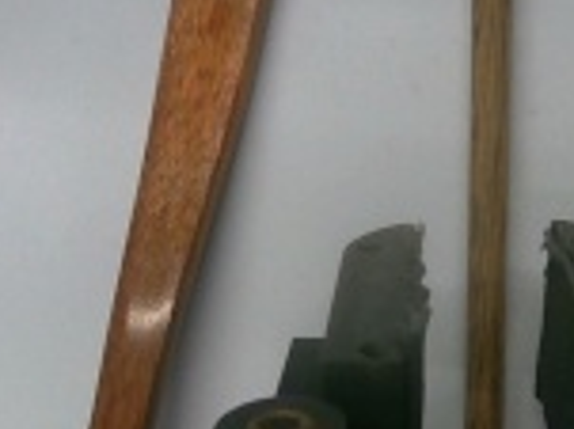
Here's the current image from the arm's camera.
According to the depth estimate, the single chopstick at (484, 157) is 0.117 meters from the camera.
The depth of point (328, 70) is 0.129 meters.
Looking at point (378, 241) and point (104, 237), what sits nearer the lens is point (378, 241).
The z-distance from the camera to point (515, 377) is 0.113 meters.
